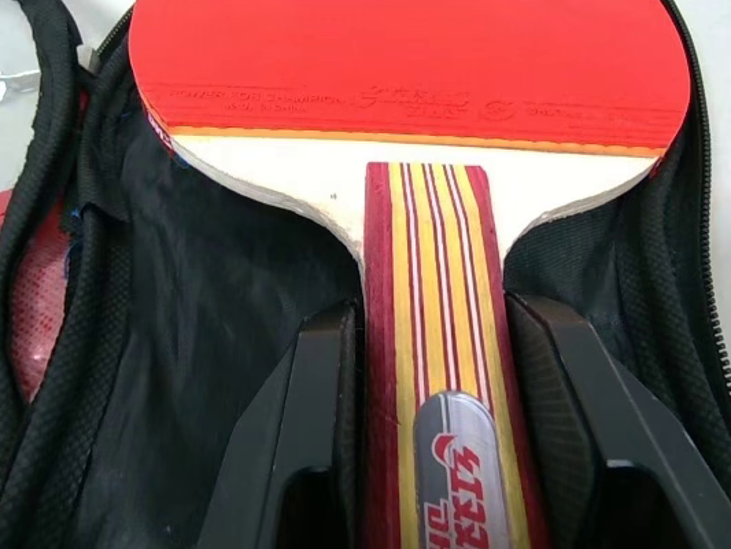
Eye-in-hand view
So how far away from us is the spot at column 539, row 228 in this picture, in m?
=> Maybe 0.130 m.
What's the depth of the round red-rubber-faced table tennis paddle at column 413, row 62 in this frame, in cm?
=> Close to 12.2 cm.
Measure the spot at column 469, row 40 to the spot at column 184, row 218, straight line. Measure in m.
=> My estimate is 0.079 m.
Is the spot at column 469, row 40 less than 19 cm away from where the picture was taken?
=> Yes.
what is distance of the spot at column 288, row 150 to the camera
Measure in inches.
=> It's roughly 4.4 in from the lens.
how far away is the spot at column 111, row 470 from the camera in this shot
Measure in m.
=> It's 0.103 m away.
